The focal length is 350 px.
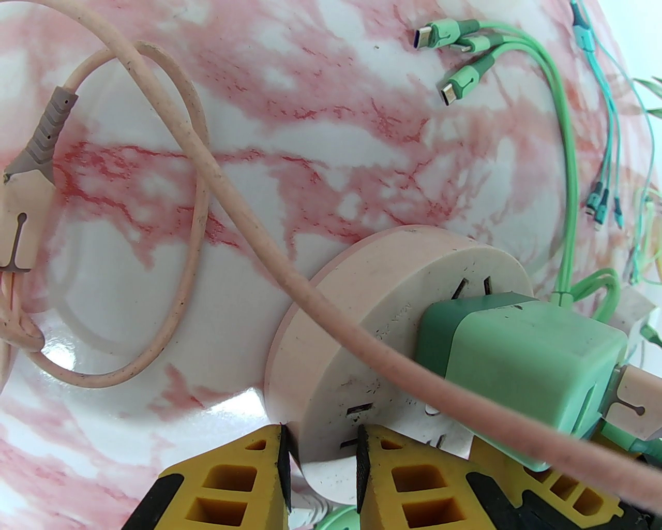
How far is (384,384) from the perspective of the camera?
0.279ft

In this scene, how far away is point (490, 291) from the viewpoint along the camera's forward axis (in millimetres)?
95

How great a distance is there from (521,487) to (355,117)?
0.119 m

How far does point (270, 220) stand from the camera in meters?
0.093

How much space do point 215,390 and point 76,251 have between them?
0.188ft

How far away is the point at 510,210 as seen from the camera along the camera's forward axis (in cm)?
14.0

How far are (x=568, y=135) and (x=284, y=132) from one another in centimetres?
17.4

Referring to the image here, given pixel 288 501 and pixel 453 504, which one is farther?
pixel 288 501

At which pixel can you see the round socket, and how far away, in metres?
(414, 280), 0.081 metres

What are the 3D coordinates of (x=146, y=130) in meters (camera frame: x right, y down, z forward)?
(-0.042, -0.033, 0.072)

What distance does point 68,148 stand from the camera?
0.063 meters

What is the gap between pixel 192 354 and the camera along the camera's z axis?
92mm

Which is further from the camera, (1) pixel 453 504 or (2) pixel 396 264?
(2) pixel 396 264

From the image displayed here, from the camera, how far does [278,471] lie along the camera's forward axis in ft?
0.216

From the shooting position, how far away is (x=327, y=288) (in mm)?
92

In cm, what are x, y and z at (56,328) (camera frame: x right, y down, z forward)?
(-7.1, 1.6, 7.1)

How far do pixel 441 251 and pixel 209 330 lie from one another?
0.214 feet

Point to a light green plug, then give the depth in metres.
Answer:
[517, 363], 0.060 metres

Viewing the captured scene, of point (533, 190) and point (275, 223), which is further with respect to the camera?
point (533, 190)
